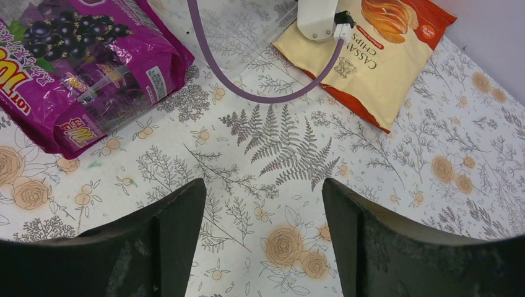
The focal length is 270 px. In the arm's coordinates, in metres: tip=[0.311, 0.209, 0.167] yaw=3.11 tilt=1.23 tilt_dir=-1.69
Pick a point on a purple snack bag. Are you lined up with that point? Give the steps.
Purple snack bag: at (97, 64)
Going straight down, the gripper lands at: (229, 215)
Offset right in the image ≈ -0.127 m
Offset up in the image ≈ 0.110 m
Image right, in the arm's axes = (cos(yaw), sin(yaw)) = (cos(3.11), sin(3.11)) = (-1.000, 0.032)
Image up, in the arm's axes = (-sin(yaw), cos(yaw)) = (-0.032, -1.000)
Move = offset right × image right + offset up × image up = -0.127 × (-1.000, 0.032) + 0.110 × (-0.032, -1.000) = (0.123, -0.114) m
Goal = tip + move = (0.311, 0.209) + (0.123, -0.114) = (0.434, 0.095) m
Length of the move = √(0.123² + (-0.114)²) = 0.168 m
Lined up (within 0.02 m)? 0.168 ≥ 0.02, so no
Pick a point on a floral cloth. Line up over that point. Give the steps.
Floral cloth: at (440, 170)
Going straight down, the gripper lands at: (229, 215)
Offset right in the image ≈ 0.302 m
Offset up in the image ≈ 0.071 m
Image right, in the arm's axes = (cos(yaw), sin(yaw)) = (cos(3.11), sin(3.11)) = (-1.000, 0.032)
Image up, in the arm's axes = (-sin(yaw), cos(yaw)) = (-0.032, -1.000)
Move = offset right × image right + offset up × image up = 0.302 × (-1.000, 0.032) + 0.071 × (-0.032, -1.000) = (-0.304, -0.061) m
Goal = tip + move = (0.311, 0.209) + (-0.304, -0.061) = (0.007, 0.148) m
Length of the move = √((-0.304)² + (-0.061)²) = 0.310 m
Lined up already (within 0.02 m)? 0.310 ≥ 0.02, so no
